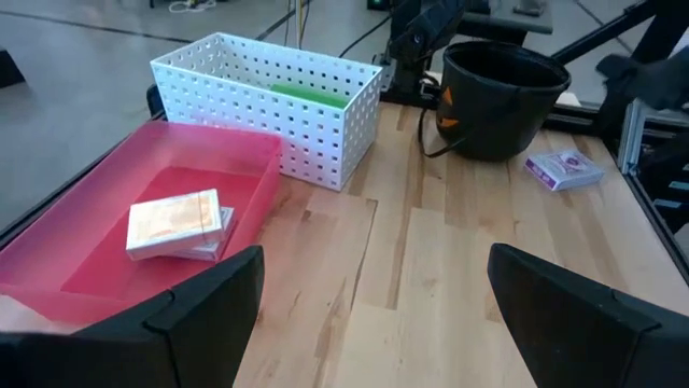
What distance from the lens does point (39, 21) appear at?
3.291 meters

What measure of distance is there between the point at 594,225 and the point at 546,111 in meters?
0.165

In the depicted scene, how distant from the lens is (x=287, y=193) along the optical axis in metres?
0.465

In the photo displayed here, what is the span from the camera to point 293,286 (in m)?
0.361

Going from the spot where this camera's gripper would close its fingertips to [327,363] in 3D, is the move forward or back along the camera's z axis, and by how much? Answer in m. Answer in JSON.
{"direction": "forward", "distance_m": 0.196}

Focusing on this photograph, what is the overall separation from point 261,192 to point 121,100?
98.65 inches

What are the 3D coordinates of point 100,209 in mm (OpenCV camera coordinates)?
(-282, 14, 394)

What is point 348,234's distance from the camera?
41.9cm

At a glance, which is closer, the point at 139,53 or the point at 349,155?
the point at 349,155

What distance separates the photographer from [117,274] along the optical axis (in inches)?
14.07

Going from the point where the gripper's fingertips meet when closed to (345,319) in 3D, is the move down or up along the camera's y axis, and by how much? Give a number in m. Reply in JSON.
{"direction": "down", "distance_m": 0.100}

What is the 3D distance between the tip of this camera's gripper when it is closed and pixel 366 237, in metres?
0.309

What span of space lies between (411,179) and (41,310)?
1.413ft

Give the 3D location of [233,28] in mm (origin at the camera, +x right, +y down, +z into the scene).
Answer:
(-1142, -1682, 3459)

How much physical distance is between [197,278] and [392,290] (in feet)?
1.007

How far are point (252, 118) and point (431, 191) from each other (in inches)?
10.19

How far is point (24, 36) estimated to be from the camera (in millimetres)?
3011

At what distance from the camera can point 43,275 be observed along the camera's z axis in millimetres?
327

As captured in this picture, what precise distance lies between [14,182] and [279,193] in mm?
2002

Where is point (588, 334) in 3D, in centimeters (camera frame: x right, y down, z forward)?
(4.8, 2.7, 6.9)

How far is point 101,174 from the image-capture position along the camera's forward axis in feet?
1.285

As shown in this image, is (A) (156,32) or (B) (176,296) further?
(A) (156,32)

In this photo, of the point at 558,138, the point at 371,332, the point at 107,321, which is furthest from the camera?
the point at 558,138

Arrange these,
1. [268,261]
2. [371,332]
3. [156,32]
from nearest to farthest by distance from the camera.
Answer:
[371,332], [268,261], [156,32]

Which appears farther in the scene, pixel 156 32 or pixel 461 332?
pixel 156 32

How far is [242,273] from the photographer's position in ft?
0.288

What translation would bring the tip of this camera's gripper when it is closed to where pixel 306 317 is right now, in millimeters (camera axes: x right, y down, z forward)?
(-50, 97, 227)
